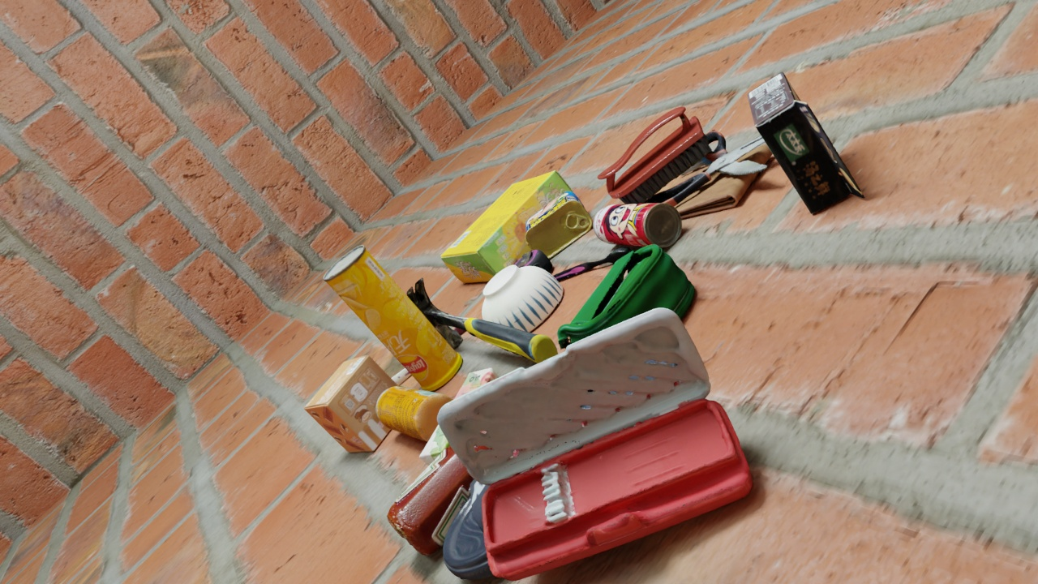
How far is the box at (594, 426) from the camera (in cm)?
54.4
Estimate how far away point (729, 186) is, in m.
0.91
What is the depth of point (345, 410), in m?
0.99
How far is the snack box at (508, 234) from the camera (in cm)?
128.4
